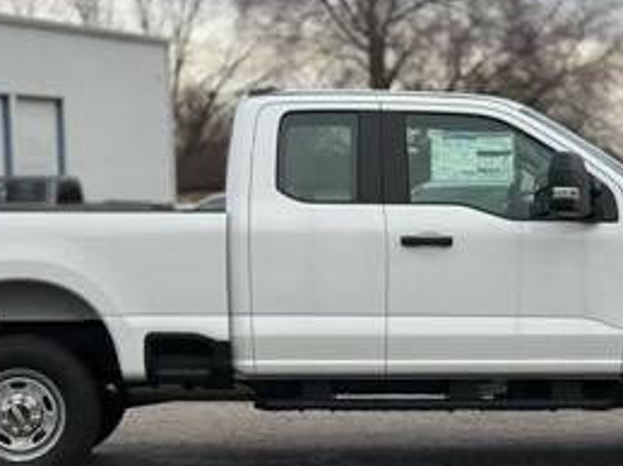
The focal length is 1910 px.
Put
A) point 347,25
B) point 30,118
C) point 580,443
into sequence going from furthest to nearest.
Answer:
point 347,25, point 30,118, point 580,443

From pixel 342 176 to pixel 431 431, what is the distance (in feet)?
9.87

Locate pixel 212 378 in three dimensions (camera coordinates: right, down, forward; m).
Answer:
(-0.53, 0.77, 10.14)

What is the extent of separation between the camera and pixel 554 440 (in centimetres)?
1205

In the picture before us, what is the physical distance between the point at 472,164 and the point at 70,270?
220cm

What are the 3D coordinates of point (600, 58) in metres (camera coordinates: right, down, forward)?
(11.23, -6.78, 74.24)

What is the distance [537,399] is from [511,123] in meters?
1.49

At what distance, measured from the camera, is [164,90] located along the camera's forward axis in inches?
2381

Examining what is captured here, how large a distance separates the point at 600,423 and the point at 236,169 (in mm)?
3864

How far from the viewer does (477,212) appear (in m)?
10.1

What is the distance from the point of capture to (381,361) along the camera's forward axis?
10.0 m

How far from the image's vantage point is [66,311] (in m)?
10.2

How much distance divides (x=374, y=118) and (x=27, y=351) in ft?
7.32

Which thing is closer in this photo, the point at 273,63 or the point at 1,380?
the point at 1,380

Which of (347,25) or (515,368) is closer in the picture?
(515,368)

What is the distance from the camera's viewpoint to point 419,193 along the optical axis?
399 inches

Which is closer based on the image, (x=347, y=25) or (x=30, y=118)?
(x=30, y=118)

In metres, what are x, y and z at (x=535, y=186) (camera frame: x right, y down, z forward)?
(1.18, -0.25, 10.08)

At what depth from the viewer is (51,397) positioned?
10.2 meters

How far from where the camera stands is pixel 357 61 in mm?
71861

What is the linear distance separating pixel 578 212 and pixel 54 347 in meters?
2.88

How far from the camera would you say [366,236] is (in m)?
10.0

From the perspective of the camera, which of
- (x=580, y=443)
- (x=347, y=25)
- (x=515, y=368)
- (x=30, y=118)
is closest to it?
(x=515, y=368)
